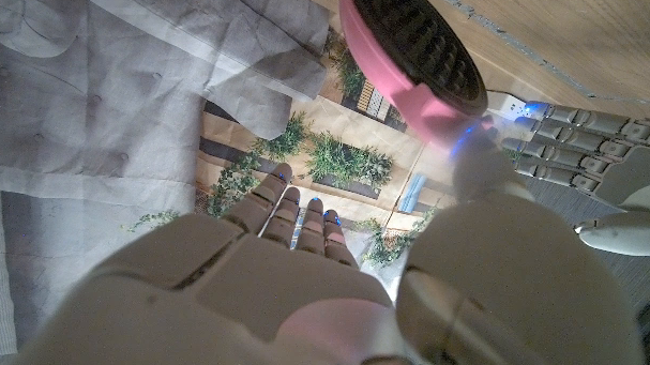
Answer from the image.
Range to pixel (561, 13) (cm)? 24.5 cm
Which one is closer up, pixel (379, 164) or pixel (201, 206)? Pixel (201, 206)
Give me the range from the camera to pixel (377, 237). Give it in cm. 74.0 cm
